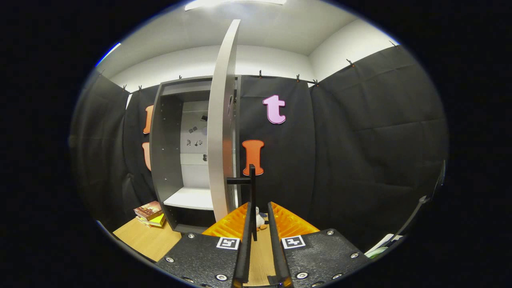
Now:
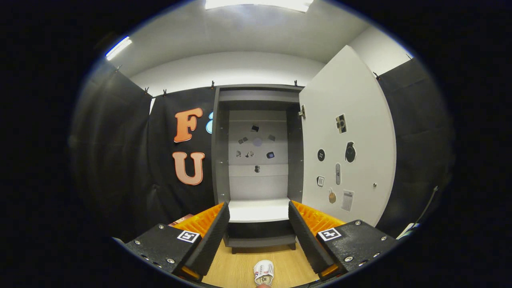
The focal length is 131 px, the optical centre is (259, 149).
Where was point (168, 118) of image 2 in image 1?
[140, 111]
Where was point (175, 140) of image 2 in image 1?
[144, 131]
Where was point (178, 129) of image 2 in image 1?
[147, 121]
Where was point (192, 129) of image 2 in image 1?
hidden
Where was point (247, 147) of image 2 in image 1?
[196, 136]
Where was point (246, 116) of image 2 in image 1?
[198, 107]
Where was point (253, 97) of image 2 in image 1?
[189, 88]
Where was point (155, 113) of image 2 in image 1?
[131, 107]
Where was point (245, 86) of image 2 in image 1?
[183, 79]
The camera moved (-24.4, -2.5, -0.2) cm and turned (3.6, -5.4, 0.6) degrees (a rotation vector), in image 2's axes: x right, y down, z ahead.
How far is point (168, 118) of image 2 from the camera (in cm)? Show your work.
Same point in image 1: (140, 111)
Lens distortion: too large to triangulate
Depth ~ 91.3 cm
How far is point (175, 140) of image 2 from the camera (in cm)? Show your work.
Same point in image 1: (144, 131)
Lens distortion: too large to triangulate
Depth ~ 90.2 cm
